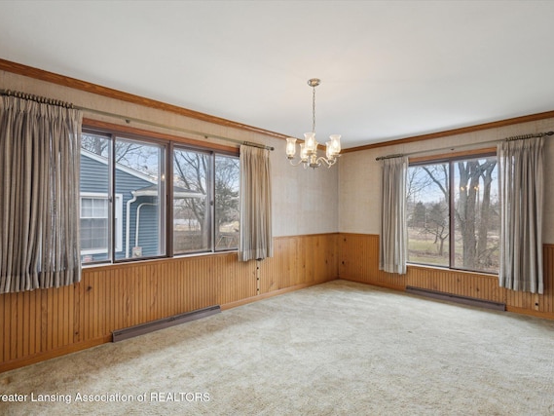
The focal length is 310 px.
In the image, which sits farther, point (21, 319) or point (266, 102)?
point (266, 102)

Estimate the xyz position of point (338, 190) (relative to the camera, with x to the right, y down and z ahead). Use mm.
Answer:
(1310, -376, 6617)

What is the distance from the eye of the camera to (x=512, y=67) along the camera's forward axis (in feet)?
9.34

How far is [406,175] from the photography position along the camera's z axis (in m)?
5.54

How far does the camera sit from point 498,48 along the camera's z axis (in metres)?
2.51

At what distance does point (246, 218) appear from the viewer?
179 inches

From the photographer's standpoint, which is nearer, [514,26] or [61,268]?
[514,26]

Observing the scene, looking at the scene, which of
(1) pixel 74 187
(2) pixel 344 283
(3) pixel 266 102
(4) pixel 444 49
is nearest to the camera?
(4) pixel 444 49

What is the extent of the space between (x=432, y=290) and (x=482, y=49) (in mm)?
3918

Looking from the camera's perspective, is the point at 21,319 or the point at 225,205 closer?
the point at 21,319

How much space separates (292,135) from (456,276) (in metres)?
3.54

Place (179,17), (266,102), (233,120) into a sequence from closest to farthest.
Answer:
1. (179,17)
2. (266,102)
3. (233,120)

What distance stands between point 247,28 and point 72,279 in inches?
109

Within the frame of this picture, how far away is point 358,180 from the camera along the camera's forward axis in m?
6.27

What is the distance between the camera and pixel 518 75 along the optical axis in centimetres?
301

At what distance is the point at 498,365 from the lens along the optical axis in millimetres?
2892

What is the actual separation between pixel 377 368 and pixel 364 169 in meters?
4.13

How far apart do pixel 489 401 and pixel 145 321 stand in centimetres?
340

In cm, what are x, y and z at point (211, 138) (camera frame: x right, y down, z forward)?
(-93, -98, 432)

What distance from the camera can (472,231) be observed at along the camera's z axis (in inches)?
195

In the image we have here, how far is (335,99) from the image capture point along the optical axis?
3.63m

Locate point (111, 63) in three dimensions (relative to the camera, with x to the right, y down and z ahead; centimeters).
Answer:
(-150, -130, 273)

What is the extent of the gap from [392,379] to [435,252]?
3.31 m
